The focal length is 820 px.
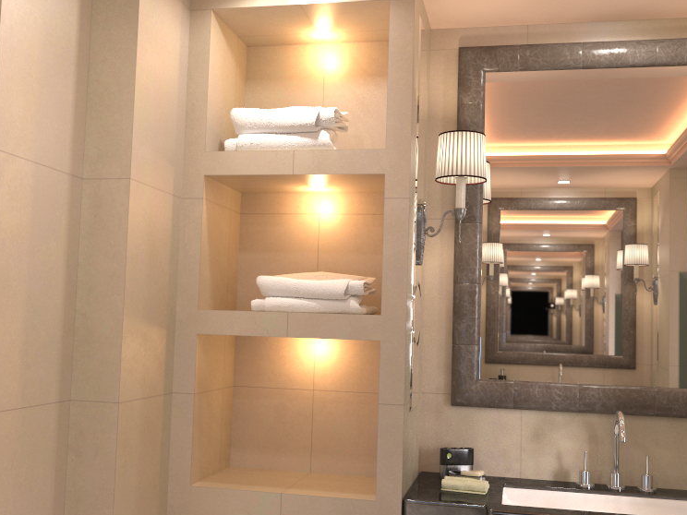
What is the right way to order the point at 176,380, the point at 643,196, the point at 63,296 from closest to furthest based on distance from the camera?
1. the point at 63,296
2. the point at 176,380
3. the point at 643,196

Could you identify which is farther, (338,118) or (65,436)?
(338,118)

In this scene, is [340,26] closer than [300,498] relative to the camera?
No

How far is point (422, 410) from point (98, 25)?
5.58ft

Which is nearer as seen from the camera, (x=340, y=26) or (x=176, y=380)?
(x=176, y=380)

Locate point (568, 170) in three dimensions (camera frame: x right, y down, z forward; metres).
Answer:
(0.80, -0.31, 2.93)

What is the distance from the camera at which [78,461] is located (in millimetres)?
2312

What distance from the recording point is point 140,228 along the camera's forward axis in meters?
2.42

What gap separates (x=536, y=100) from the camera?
2.98 m

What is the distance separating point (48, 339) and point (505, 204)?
163 centimetres

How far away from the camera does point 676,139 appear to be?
286 cm

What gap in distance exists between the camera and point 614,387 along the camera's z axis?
9.29 ft

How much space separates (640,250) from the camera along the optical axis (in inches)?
113

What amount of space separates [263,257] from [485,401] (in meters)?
0.95

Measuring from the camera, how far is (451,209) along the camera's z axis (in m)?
3.02

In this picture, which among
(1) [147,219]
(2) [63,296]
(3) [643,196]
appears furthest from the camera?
(3) [643,196]

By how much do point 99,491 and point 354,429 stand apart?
3.12 ft

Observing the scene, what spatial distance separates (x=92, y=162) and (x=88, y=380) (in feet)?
2.07

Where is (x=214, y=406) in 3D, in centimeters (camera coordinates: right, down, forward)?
(-45, 52, 283)

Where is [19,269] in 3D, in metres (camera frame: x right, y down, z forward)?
(-0.83, 0.03, 2.09)

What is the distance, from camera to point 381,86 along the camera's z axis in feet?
9.81

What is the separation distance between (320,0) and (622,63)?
1099mm

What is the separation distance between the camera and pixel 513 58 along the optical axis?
118 inches
